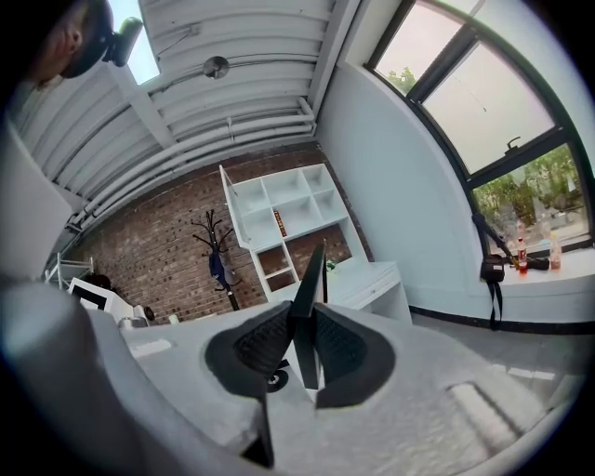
> How far is the spot at (345, 255) from me, looking through this camera in m? Answer in a sentence.
From the viewpoint of this photo, the spot at (345, 255) is 1.65 meters away.
> How far away does the spot at (323, 216) sit from the point where this was shot in m? Answer in a sentence.
In camera coordinates, the spot at (323, 216) has a depth of 1.62 meters.
> Distance of the spot at (301, 189) from the lens in m? Answer in a sentence.
The spot at (301, 189) appears at a camera distance of 1.52 meters.
